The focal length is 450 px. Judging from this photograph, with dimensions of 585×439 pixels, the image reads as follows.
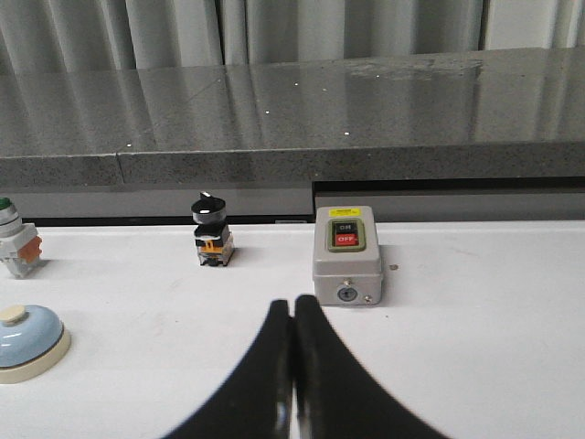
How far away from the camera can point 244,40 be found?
105.0 centimetres

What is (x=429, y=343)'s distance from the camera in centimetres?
35.2

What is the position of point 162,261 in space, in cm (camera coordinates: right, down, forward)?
(-13.7, 5.6, 48.5)

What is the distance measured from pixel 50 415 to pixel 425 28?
1016 millimetres

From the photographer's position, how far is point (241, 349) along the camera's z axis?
361 mm

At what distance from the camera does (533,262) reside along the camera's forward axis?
43.7cm

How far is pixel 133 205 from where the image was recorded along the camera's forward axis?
56.3 cm

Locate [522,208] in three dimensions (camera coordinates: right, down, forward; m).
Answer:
(0.260, 0.000, 0.507)

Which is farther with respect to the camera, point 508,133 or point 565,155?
point 508,133

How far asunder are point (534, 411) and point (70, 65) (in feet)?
3.904

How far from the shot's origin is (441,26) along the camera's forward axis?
1027 mm

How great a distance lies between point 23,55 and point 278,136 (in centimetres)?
93.5

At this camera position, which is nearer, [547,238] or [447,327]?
[447,327]

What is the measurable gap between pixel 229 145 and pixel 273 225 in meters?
0.107

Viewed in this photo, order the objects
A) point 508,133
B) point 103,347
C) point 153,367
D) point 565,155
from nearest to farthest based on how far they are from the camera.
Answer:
1. point 153,367
2. point 103,347
3. point 565,155
4. point 508,133

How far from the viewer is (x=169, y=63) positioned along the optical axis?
1121 mm

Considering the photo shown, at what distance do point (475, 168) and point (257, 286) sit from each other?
0.258m

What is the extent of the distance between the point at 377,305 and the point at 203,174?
0.245 m

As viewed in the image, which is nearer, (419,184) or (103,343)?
(103,343)

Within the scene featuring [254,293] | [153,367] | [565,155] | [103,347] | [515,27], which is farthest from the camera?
[515,27]

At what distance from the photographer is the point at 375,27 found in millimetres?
1058

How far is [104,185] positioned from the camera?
0.534m

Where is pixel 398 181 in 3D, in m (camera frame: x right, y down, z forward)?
(0.122, -0.031, 0.507)
